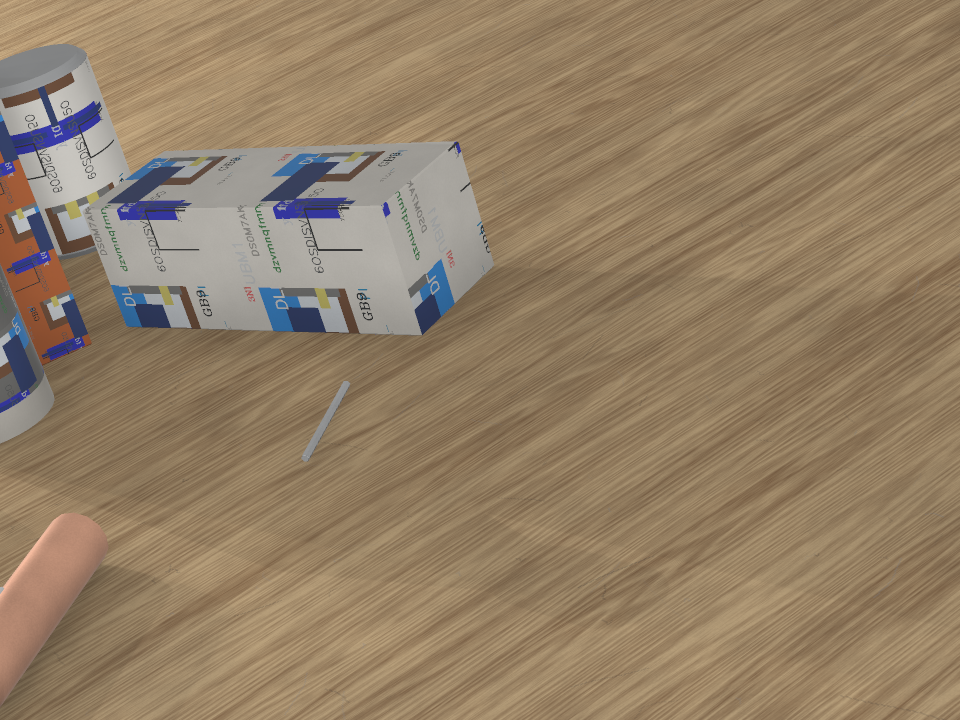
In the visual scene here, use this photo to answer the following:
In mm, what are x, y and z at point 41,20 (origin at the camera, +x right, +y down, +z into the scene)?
(-370, -286, 1752)

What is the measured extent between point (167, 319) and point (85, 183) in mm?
156

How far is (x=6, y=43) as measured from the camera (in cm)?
171.6

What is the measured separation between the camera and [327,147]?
1066mm

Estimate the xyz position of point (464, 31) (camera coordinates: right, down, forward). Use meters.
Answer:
(-0.011, -0.223, 1.413)

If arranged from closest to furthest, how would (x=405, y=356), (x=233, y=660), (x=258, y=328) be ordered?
(x=233, y=660)
(x=405, y=356)
(x=258, y=328)

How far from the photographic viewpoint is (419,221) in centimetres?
99.9

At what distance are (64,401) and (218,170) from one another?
5.66 inches

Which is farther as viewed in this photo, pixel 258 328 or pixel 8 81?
pixel 8 81

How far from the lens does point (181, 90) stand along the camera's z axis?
57.78 inches

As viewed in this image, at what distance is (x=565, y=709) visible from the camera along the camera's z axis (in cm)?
71.1

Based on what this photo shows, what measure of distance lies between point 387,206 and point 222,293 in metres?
0.13

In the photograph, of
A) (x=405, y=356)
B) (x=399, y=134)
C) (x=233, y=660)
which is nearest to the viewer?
(x=233, y=660)

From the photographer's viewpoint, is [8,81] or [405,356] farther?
[8,81]

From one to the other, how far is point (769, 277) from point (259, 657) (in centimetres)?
31.5

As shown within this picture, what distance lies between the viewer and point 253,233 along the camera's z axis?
1026mm

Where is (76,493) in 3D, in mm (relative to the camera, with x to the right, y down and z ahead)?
(-185, 61, 955)

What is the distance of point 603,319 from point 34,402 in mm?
289

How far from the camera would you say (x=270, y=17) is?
157.3cm

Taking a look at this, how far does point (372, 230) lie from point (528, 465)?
0.570 feet

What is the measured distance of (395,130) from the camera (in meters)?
1.27

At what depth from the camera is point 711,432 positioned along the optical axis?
33.46 inches
